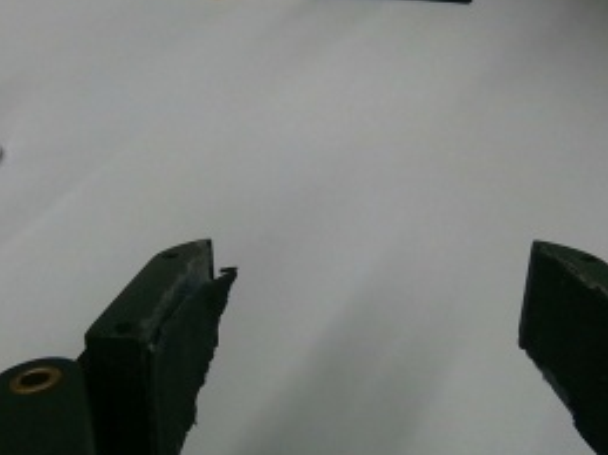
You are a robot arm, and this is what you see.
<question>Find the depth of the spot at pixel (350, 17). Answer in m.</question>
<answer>About 0.29 m</answer>
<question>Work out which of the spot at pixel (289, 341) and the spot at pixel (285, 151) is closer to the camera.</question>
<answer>The spot at pixel (289, 341)</answer>
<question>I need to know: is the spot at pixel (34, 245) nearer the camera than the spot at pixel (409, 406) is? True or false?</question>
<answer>False</answer>
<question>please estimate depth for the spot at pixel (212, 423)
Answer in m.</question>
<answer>About 0.17 m</answer>
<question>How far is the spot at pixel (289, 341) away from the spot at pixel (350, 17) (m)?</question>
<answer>About 0.20 m</answer>
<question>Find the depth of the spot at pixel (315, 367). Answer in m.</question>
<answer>About 0.18 m</answer>
